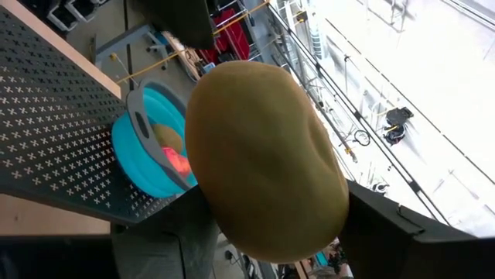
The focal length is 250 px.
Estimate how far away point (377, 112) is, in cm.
391.2
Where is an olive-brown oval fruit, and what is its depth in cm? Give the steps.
Pixel: (261, 156)
Edge pixels: (218, 65), (310, 255)
Size in pixels = sqrt((310 - 218)^2 + (255 - 65)^2) = 211 px
Actual size: about 6.7 cm
Distance = focal length * actual size / size in pixels = 250 * 6.7 / 211 = 7.9 cm
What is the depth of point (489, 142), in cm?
252.9
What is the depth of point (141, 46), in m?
3.144
